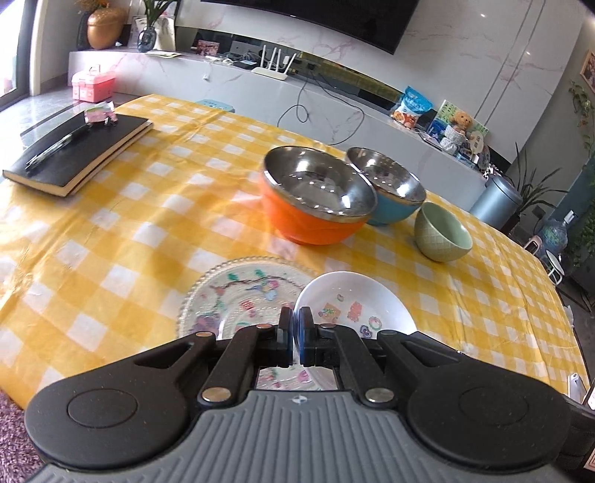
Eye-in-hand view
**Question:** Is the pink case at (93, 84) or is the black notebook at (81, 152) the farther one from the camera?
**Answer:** pink case

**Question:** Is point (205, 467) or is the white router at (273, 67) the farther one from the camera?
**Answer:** white router at (273, 67)

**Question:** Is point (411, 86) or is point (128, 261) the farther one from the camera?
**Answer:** point (411, 86)

